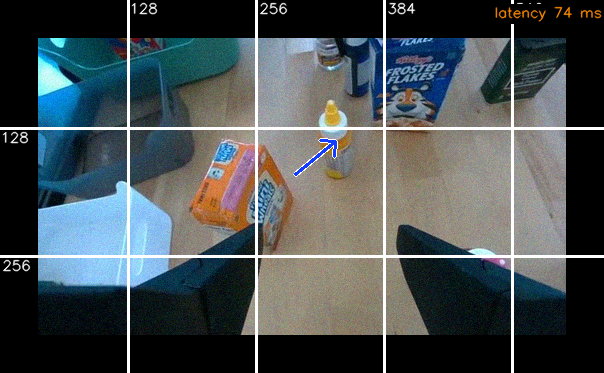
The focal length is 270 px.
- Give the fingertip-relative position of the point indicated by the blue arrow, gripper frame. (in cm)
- 1.9 cm right, then 1.0 cm up, then 16.5 cm forward
